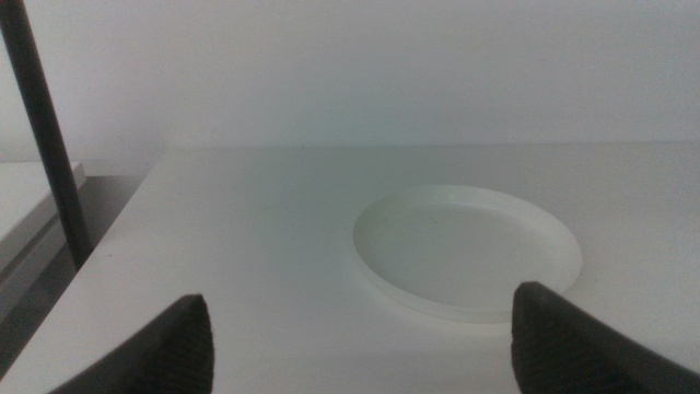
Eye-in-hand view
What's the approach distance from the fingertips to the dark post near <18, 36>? Roughly 10.9 in.
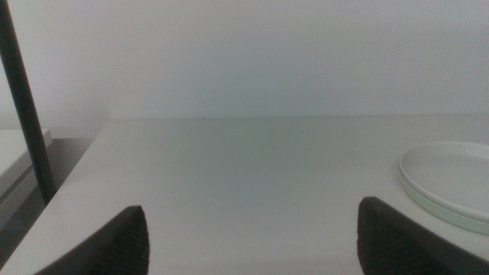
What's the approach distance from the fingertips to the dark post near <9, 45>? Roughly 10.9 in.
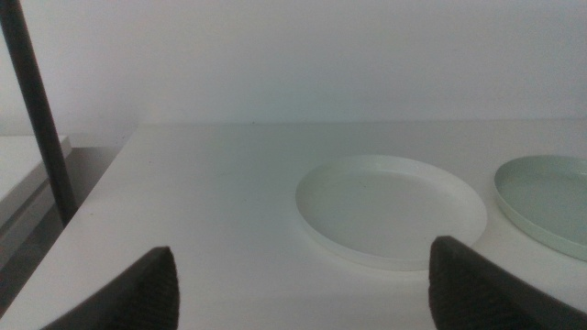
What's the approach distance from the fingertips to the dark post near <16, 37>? Roughly 10.9 in.
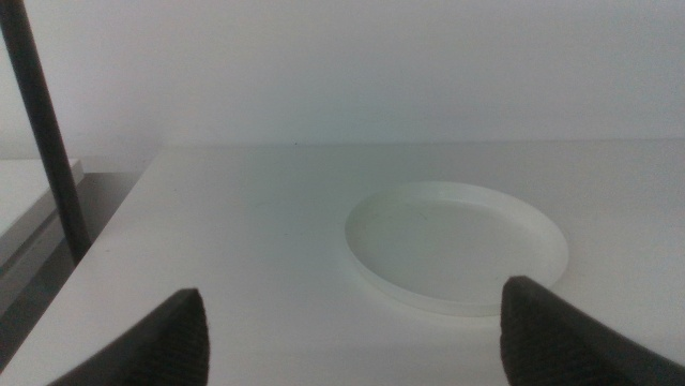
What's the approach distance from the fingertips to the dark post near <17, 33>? Roughly 10.9 in.
